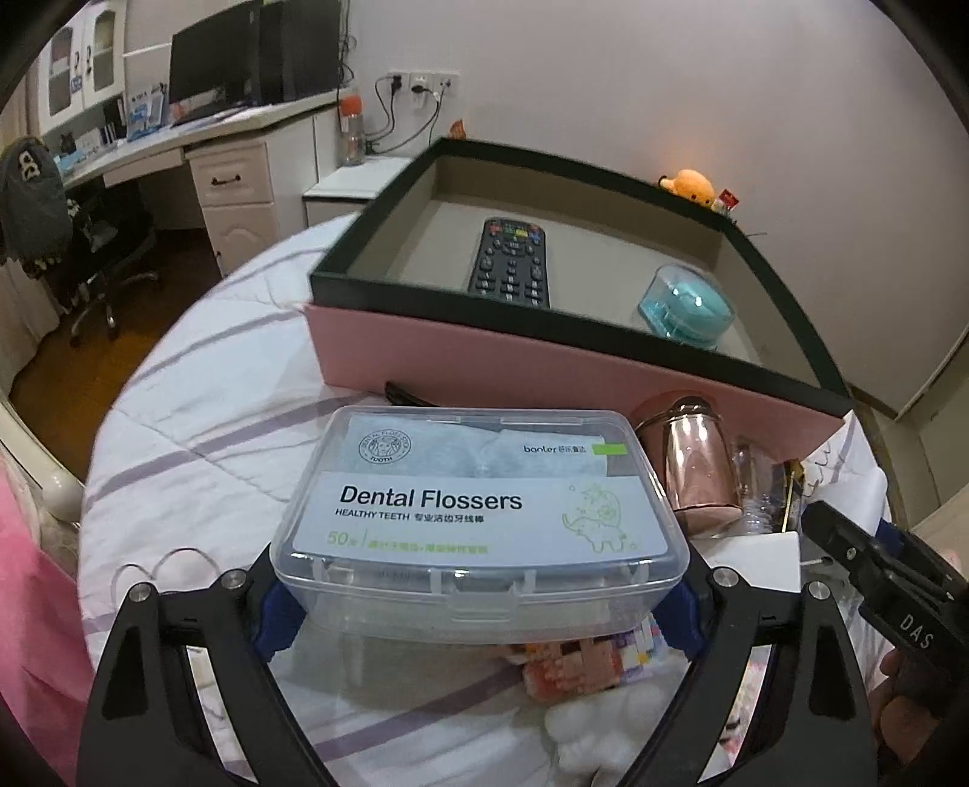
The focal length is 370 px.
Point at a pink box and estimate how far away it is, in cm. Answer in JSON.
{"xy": [544, 375], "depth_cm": 14.2}
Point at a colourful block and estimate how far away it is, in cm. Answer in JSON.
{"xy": [581, 666], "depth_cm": 8.7}
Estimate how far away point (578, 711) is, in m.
0.080
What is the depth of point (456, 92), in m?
0.937
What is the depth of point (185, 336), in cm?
16.7
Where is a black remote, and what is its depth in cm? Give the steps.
Pixel: (511, 263)
Edges: (476, 253), (546, 268)
Apparent size = sqrt((546 - 476)^2 + (268 - 253)^2) = 72 px
Real size: about 4.2 cm
Distance = focal length * real size / apparent size = 370 * 4.2 / 72 = 21.6 cm
